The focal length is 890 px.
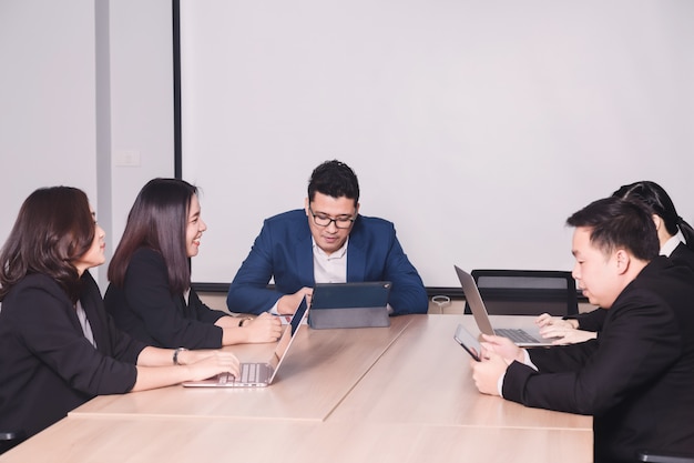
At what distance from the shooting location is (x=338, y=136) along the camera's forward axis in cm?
493

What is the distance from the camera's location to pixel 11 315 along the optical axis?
2398 mm

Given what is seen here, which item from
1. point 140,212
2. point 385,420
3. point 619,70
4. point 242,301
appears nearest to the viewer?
point 385,420

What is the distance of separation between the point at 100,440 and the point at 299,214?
6.95 ft

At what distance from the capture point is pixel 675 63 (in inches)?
182

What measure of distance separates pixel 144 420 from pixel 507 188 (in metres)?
3.03

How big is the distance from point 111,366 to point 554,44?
10.4 feet

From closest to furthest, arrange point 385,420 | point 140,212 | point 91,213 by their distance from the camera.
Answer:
point 385,420 → point 91,213 → point 140,212

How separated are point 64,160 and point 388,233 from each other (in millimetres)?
2240

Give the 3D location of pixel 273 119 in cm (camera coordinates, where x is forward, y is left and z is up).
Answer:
(503, 41, 63)

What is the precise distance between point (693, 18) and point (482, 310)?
2545mm

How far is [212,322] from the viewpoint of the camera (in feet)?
11.4

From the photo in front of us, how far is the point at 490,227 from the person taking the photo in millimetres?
4824

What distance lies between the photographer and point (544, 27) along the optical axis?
15.5 ft

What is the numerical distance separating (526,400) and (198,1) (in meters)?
3.54

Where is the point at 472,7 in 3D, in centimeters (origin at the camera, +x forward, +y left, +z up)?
(479, -67, 120)

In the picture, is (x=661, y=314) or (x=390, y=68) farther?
(x=390, y=68)

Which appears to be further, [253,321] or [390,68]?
[390,68]

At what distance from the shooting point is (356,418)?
218cm

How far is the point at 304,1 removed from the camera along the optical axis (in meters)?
4.96

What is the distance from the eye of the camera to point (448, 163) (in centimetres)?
484

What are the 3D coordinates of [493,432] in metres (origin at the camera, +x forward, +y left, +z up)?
(2.08, -0.34, -0.47)
